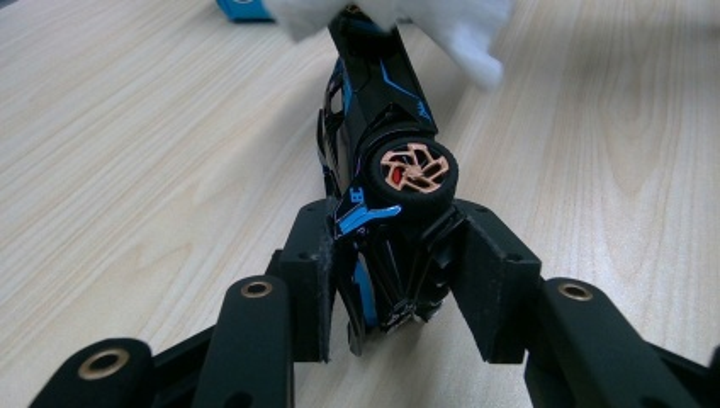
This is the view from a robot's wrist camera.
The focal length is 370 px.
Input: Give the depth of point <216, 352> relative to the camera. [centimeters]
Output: About 5.4 centimeters.
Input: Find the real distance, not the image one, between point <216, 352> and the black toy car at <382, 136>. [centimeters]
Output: About 5.8 centimeters.
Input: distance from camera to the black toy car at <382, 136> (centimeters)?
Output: About 8.9 centimeters.
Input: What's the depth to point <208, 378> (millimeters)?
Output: About 49 millimeters.
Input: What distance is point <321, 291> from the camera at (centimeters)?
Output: About 7.3 centimeters.
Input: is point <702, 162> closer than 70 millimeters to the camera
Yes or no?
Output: No.
